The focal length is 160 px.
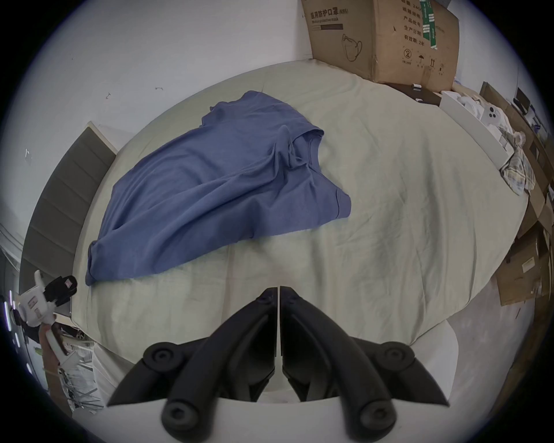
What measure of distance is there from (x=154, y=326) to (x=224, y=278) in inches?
5.91

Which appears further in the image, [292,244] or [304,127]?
[304,127]

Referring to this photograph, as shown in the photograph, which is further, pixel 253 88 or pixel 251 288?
pixel 253 88

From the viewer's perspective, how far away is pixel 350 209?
0.587 feet

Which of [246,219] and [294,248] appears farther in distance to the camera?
[246,219]

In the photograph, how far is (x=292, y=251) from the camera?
17.3 centimetres

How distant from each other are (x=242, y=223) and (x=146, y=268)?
0.18 metres

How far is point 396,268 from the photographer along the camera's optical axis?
0.452ft

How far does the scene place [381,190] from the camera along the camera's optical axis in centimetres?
18.0

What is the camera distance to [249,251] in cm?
18.4

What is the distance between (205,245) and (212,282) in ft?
0.16

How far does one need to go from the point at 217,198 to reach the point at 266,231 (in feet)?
0.27

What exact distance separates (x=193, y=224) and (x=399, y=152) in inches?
13.15

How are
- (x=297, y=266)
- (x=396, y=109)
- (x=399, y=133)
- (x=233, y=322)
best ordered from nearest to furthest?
(x=233, y=322)
(x=297, y=266)
(x=399, y=133)
(x=396, y=109)

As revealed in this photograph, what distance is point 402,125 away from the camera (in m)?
0.23

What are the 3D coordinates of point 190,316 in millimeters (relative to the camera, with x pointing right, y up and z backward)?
(-107, -117, -162)

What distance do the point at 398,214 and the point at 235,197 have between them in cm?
20.8

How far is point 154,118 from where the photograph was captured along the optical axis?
730 millimetres

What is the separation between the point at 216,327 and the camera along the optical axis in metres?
0.15

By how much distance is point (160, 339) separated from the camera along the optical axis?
15.5cm

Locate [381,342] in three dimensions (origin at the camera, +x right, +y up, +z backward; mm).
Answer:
(102, -118, -111)

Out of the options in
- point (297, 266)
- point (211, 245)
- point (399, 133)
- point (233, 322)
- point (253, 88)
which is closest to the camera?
point (233, 322)

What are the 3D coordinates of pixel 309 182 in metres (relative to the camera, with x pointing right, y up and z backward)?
(0.041, 0.050, -0.201)
